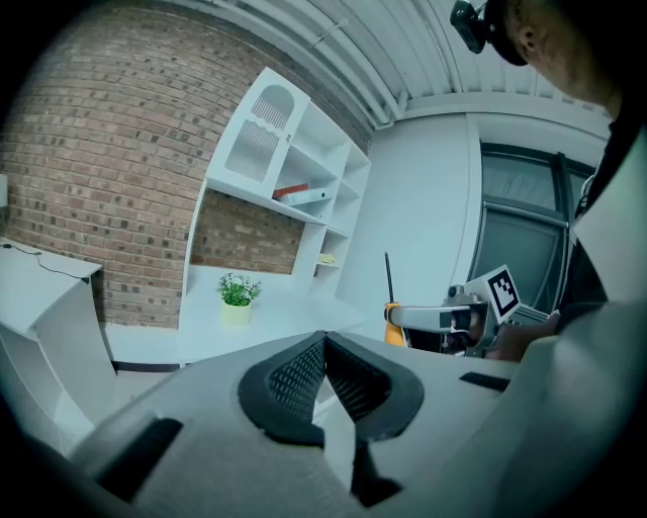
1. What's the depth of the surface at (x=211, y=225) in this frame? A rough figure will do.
773 mm
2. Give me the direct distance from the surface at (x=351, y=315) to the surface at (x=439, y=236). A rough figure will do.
858 mm
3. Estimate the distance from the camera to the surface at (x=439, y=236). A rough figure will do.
969 mm
